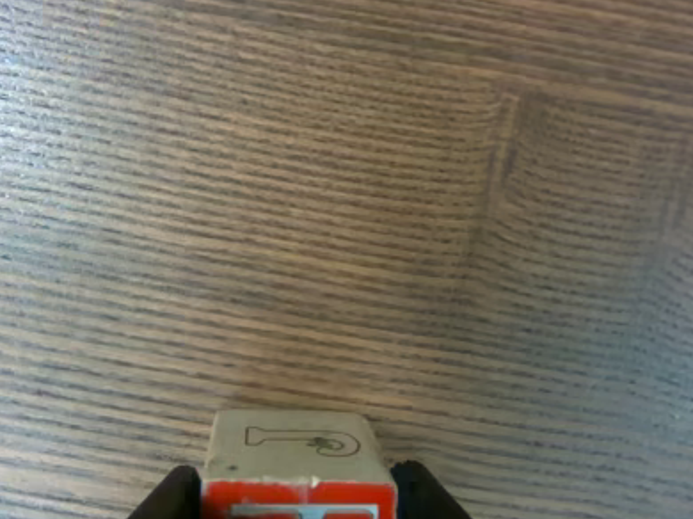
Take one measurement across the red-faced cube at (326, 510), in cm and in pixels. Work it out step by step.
True span ≈ 2.7 cm
Edges: (203, 510), (395, 510)
Apparent span = 395 - 203 = 192 px
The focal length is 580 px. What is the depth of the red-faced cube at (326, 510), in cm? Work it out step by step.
Depth = focal length × true span / apparent span = 580 × 2.7 / 192 = 8.2 cm
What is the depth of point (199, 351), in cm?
11.2
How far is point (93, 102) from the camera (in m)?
0.106
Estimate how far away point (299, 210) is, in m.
0.110
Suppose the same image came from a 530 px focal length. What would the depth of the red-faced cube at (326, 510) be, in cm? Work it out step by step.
Depth = focal length × true span / apparent span = 530 × 2.7 / 192 = 7.5 cm
